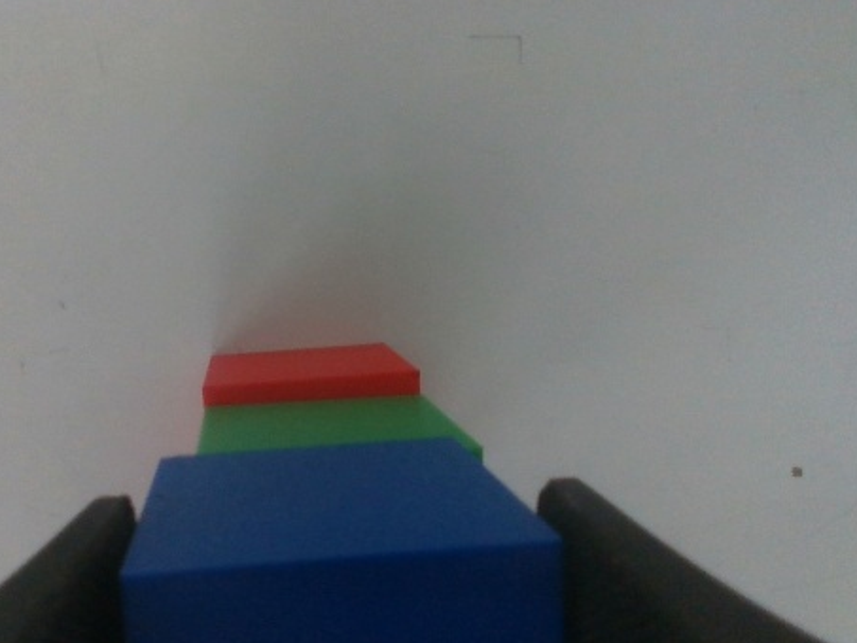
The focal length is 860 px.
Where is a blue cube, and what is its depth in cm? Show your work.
Position in the image: (332, 560)
Opposite edges: (127, 556), (560, 556)
Size in pixels = 560 − 127 = 433 px
True size ≈ 5.4 cm
Depth = focal length × true size / size in pixels = 860 × 5.4 / 433 = 10.7 cm
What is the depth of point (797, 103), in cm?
25.4
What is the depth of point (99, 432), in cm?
24.0
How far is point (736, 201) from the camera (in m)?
0.255
